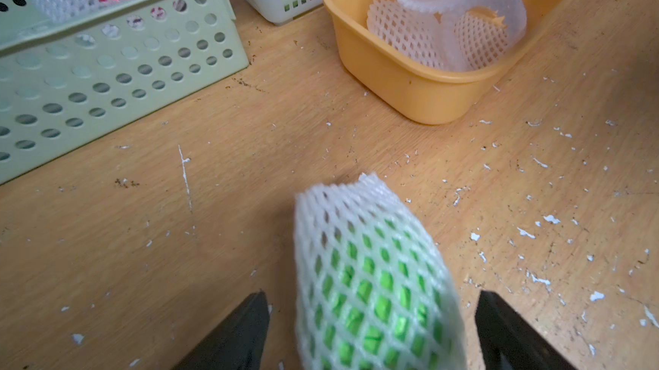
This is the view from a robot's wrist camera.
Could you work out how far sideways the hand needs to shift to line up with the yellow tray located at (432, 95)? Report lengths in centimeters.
right: 4.7

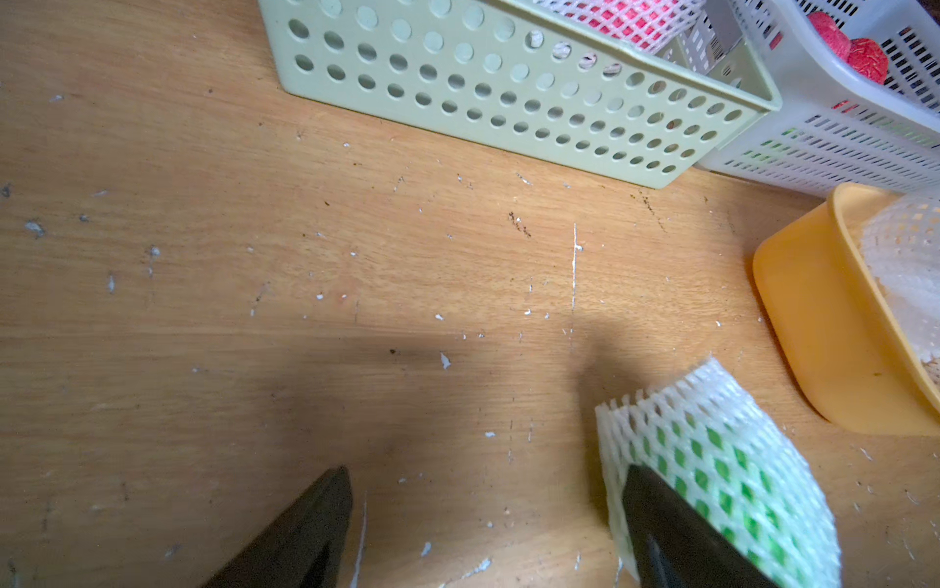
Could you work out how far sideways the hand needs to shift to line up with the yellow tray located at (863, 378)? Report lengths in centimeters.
right: 22.8

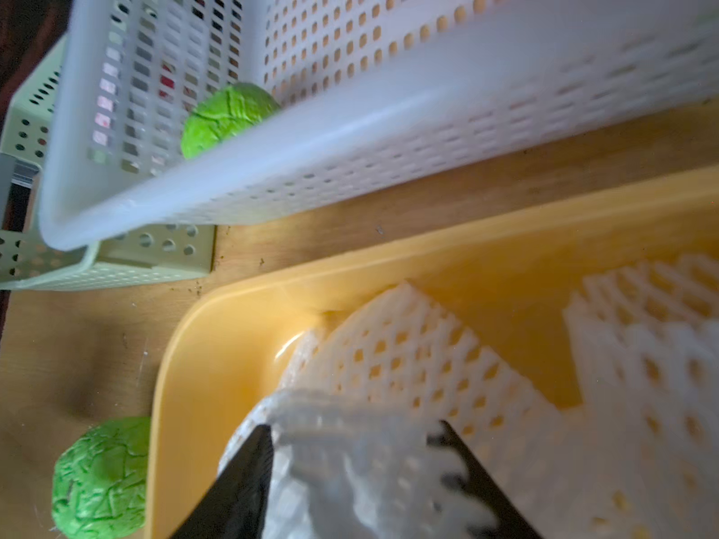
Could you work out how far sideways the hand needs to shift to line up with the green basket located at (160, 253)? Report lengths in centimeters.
left: 12.7

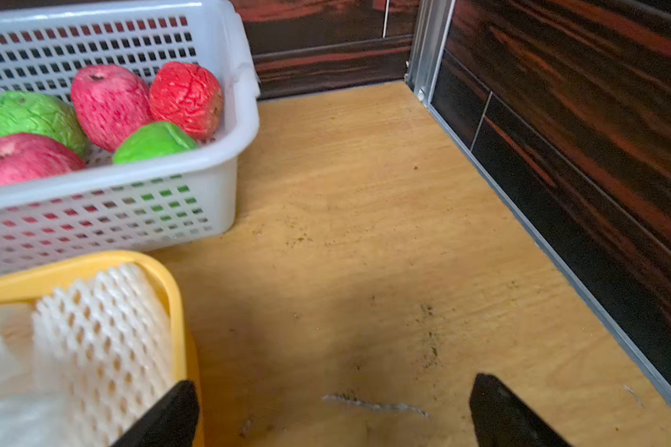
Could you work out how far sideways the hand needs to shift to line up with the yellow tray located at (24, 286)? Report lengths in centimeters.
left: 16.6

